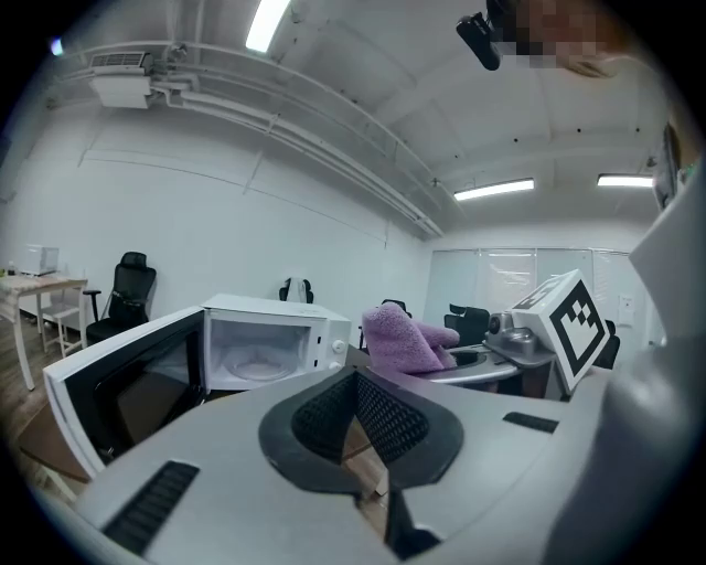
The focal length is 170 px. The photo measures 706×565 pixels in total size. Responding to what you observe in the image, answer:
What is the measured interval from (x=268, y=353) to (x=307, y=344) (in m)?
0.234

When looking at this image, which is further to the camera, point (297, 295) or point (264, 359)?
point (297, 295)

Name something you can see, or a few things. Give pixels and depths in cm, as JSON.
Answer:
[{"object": "pale plate", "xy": [250, 364], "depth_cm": 48.9}]

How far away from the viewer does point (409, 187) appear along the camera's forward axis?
3028 mm

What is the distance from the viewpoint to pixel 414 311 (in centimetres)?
374.2

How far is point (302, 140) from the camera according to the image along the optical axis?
1611 mm

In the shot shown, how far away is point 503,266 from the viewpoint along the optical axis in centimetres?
254.0

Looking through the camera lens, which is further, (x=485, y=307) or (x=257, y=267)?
(x=485, y=307)

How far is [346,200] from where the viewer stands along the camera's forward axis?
2.615m

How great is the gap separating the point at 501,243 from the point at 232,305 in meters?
4.017

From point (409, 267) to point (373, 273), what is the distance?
1115 mm

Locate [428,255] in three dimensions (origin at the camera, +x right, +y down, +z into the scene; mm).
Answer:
(1839, -731, 3811)

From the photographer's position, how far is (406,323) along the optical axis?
0.392ft

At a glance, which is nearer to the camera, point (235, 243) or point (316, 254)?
point (235, 243)

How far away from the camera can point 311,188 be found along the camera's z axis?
7.355ft

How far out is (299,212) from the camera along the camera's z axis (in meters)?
2.164

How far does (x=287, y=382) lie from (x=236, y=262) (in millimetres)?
2147

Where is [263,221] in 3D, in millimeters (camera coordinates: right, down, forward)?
(-1135, -815, 1886)
